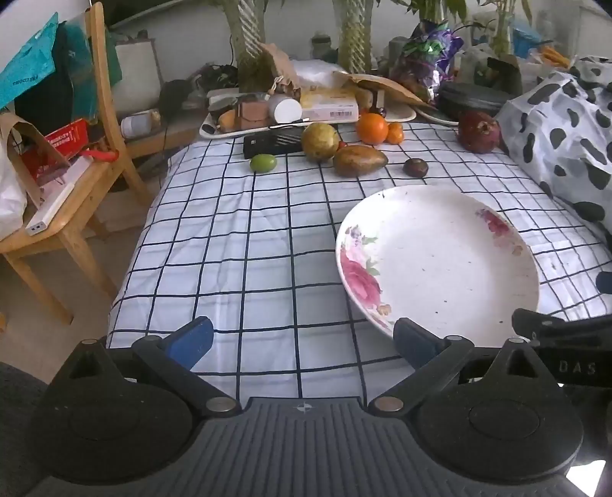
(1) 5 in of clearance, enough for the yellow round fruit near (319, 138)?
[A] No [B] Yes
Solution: [B]
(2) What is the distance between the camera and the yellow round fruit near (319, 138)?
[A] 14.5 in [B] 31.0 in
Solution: [A]
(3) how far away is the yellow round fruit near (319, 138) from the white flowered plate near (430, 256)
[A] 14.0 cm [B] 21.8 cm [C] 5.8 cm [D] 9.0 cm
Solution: [B]
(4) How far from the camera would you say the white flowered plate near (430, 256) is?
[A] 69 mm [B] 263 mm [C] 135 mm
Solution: [B]
